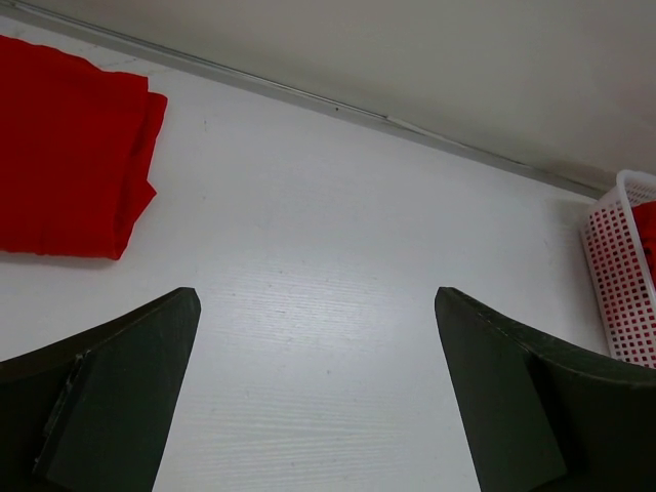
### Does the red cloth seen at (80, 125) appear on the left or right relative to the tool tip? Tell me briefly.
Left, as far as I can tell.

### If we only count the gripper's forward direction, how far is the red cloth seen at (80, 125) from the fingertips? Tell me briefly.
Roughly 0.243 metres.

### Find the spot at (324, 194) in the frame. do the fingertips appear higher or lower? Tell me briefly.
The fingertips are lower in the frame.

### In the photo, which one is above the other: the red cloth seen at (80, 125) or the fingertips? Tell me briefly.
In the photo, the red cloth seen at (80, 125) is above the fingertips.

